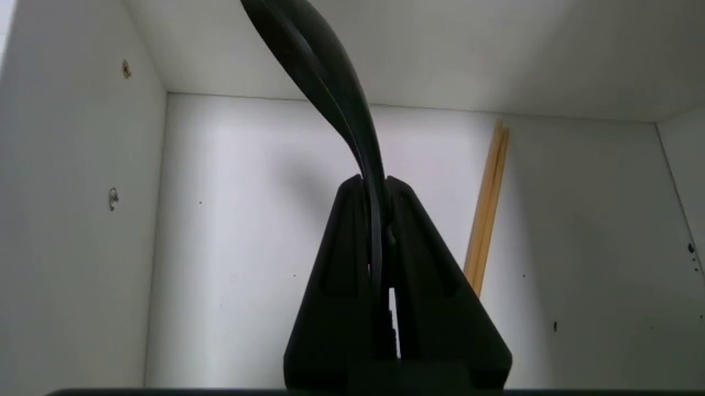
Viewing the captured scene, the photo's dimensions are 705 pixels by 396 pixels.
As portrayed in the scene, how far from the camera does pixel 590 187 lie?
0.25m

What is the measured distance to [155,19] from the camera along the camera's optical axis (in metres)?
0.18

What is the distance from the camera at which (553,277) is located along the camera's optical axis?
0.23 metres

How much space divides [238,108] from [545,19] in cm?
19.0

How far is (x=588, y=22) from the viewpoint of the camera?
0.20m

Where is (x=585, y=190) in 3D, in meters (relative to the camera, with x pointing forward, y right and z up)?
(0.250, 0.166, 0.005)

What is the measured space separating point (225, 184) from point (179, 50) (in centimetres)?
8.0

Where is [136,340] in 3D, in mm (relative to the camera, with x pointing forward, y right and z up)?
(188, -115, -76)

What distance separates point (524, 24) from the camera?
196 millimetres

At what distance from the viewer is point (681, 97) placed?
0.25 meters

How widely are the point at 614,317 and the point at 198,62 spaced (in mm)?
304

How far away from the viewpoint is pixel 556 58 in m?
0.22

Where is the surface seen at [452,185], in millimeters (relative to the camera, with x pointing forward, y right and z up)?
(240, 68, 9)

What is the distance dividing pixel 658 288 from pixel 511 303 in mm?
102

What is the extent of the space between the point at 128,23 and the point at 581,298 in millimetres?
308

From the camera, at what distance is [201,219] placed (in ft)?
0.71

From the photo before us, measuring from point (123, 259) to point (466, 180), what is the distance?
207 millimetres

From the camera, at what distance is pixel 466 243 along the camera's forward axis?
0.752 ft
